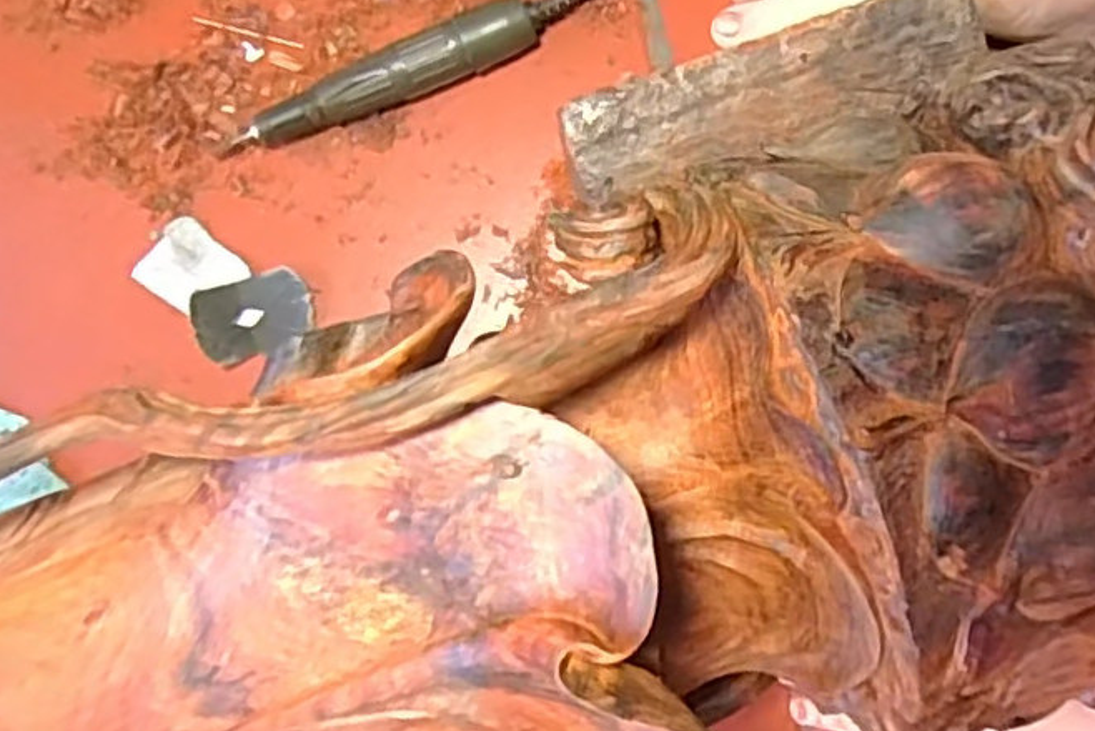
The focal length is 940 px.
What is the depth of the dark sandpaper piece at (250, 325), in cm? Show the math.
Opposite edges: (188, 316), (314, 316)
Actual size: about 6.0 cm
Size in pixels = 314 - 188 = 126 px
Distance = focal length * actual size / size in pixels = 940 * 6.0 / 126 = 44.8 cm
